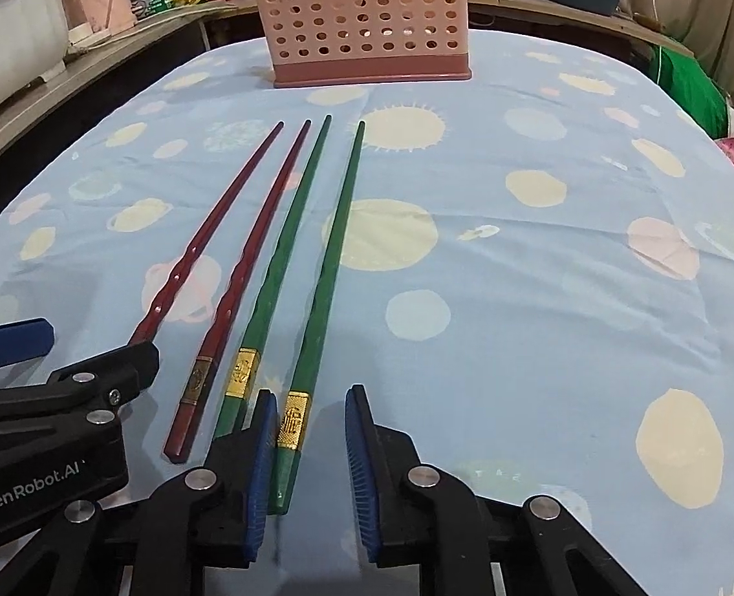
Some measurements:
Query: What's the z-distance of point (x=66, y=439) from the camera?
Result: 0.065m
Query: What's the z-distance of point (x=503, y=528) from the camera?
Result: 0.069m
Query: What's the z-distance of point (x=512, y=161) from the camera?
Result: 0.219m
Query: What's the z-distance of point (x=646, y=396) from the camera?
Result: 0.120m
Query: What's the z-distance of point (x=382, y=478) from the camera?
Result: 0.079m
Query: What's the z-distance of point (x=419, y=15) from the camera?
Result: 0.277m
